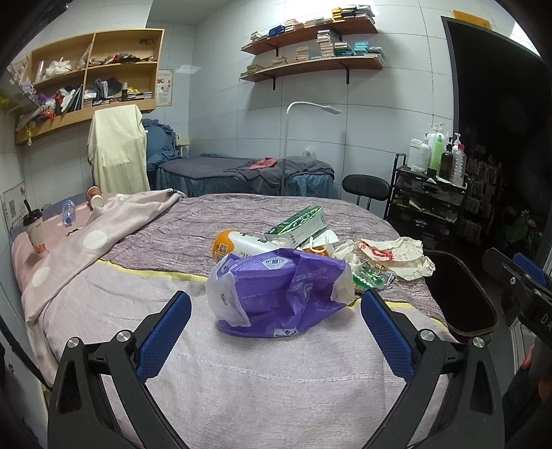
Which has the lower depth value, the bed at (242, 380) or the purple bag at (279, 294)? the bed
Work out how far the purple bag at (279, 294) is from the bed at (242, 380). 0.092 m
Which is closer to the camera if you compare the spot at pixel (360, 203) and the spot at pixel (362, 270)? the spot at pixel (362, 270)
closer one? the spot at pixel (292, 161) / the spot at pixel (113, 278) the spot at pixel (113, 278)
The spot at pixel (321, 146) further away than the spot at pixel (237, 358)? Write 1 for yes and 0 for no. 1
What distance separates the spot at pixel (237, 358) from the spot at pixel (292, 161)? 1.099 m
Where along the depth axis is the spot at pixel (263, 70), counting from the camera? 1.331 m
